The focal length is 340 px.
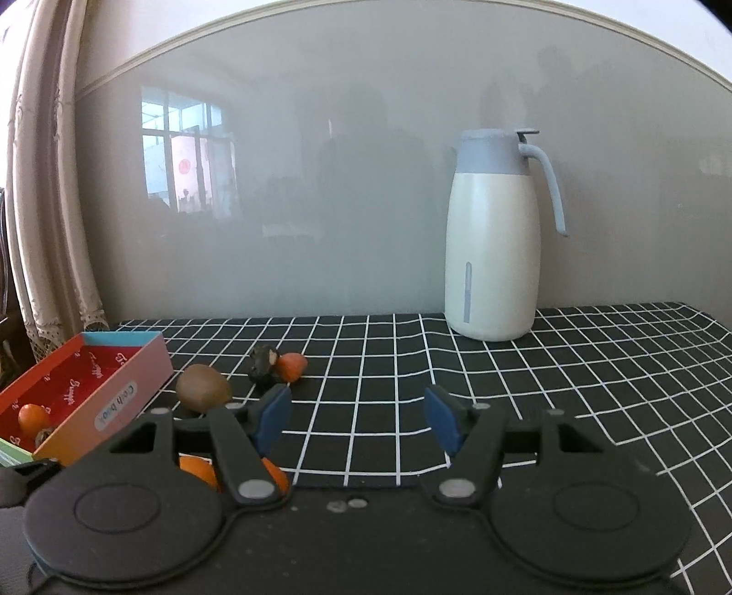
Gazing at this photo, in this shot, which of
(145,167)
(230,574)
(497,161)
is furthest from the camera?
(145,167)

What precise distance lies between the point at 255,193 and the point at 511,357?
44.5 centimetres

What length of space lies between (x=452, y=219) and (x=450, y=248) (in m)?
0.037

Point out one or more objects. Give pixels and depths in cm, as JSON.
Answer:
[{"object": "black checked cloth", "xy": [572, 380], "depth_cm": 31.6}]

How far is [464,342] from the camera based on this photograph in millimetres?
422

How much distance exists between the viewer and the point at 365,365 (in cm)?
39.2

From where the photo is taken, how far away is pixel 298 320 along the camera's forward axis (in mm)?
526

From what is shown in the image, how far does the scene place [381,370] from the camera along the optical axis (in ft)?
1.240

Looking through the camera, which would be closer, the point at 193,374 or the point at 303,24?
the point at 193,374

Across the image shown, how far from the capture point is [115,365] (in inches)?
15.17

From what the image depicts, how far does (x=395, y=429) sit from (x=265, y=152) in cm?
44.5

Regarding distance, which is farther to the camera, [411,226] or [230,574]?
[411,226]

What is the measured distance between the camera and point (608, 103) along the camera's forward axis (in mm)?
380

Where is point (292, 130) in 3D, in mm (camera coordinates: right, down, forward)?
(-104, -280, 470)

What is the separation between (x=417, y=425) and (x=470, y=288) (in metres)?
0.192

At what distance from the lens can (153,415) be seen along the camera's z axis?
7.8 centimetres

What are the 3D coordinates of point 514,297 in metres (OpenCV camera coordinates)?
(0.190, -0.017, 0.389)

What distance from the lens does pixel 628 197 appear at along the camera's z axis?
43.0 centimetres
